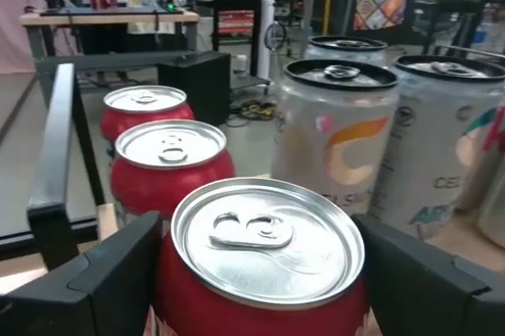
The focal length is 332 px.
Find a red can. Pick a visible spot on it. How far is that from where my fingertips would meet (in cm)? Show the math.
Where the fingertips would meet: at (257, 227), depth ≈ 11.0 cm
Red can: at (260, 258), depth ≈ 8.6 cm
Ahead = object depth − fingertip depth = 8.6 − 11.0 = -2.4 cm
Right of the fingertips ≈ -0.1 cm
Down from the fingertips ≈ 0.4 cm
Distance = √(ahead² + right² + down²) = √((-2.4)² + (-0.1)² + 0.4²) = 2.4 cm
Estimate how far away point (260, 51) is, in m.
3.40
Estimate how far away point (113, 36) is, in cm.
282.9
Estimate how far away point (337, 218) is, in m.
0.10
